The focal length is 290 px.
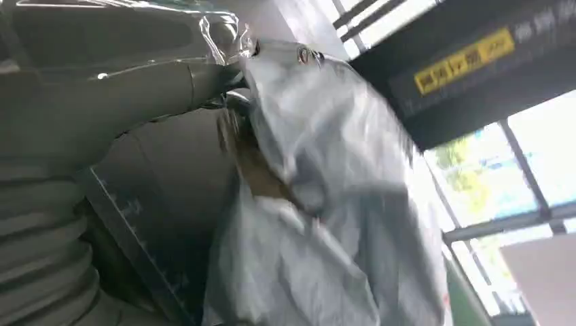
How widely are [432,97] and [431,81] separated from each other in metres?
0.02

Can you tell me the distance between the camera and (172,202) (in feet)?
0.56

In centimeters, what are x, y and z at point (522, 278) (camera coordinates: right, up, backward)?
(142.4, -70.9, -178.3)

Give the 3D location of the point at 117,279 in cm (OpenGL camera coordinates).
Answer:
(-8.1, -5.3, -13.3)

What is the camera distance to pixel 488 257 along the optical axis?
220.7 centimetres

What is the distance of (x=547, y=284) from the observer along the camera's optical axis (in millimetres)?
1736

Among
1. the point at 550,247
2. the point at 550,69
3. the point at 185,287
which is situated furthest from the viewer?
the point at 550,247

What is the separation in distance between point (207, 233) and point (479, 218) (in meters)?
2.52

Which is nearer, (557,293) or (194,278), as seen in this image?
(194,278)

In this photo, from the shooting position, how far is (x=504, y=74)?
0.28 metres

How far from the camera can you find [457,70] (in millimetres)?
300

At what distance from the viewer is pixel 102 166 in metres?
0.15

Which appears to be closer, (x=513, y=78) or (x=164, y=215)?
(x=164, y=215)

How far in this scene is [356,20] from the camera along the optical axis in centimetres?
198.1

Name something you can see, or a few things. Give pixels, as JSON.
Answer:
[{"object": "grey ribbed cover", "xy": [40, 251]}]

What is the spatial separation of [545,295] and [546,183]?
2.360ft

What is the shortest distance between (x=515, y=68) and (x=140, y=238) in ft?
1.14

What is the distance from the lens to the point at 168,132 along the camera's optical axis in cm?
19.2
